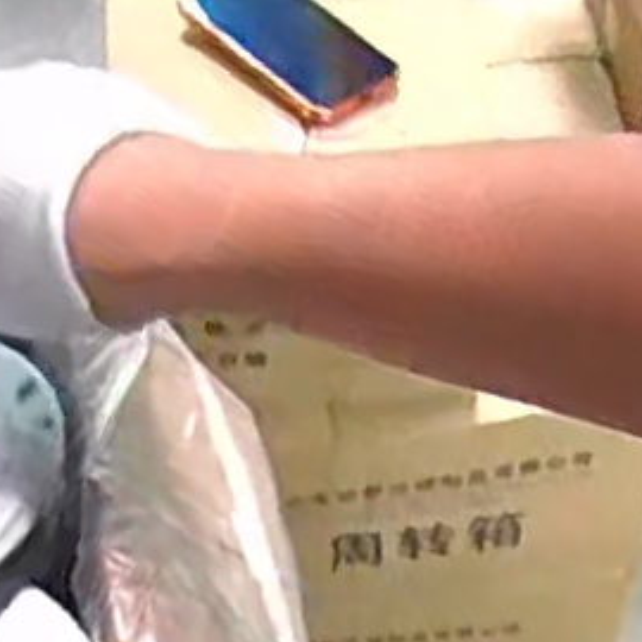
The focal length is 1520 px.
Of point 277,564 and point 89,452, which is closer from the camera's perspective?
point 89,452

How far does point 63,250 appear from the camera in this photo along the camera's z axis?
44.2 centimetres

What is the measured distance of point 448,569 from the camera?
1246 mm

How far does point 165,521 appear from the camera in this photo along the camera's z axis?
0.517m

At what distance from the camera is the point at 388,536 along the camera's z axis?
1.198 m

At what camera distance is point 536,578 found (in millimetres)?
1279

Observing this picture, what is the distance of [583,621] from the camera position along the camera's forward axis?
1.340 m

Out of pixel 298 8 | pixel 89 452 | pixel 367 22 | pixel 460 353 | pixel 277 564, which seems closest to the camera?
pixel 460 353

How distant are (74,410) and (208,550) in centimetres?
7.0

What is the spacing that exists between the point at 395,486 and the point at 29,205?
2.409 ft

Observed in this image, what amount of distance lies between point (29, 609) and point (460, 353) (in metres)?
0.165

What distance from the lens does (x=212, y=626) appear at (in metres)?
0.508

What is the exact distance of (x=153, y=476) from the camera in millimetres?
531

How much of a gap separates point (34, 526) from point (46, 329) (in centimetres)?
6.5

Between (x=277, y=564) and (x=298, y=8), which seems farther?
(x=298, y=8)

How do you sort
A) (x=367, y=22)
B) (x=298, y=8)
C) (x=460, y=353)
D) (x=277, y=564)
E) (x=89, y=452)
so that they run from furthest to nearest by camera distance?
(x=367, y=22), (x=298, y=8), (x=277, y=564), (x=89, y=452), (x=460, y=353)

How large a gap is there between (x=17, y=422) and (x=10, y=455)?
1.4 cm

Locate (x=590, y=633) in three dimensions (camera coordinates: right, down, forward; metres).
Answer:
(0.244, 0.282, 1.356)

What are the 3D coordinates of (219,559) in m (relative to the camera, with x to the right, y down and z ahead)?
(-0.036, 0.086, 0.544)

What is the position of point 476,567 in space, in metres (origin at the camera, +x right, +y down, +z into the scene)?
(0.129, 0.204, 1.249)

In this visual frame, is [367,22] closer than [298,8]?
No

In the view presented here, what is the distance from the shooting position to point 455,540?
1.224 metres
